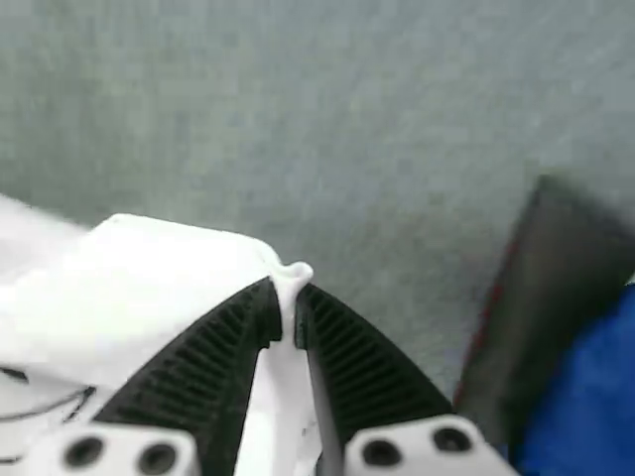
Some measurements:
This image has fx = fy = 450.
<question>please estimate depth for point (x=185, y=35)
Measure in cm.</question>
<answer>21.2 centimeters</answer>
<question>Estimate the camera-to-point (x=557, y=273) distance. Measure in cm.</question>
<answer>19.6 centimeters</answer>
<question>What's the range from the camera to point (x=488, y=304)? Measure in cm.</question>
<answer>22.3 centimeters</answer>
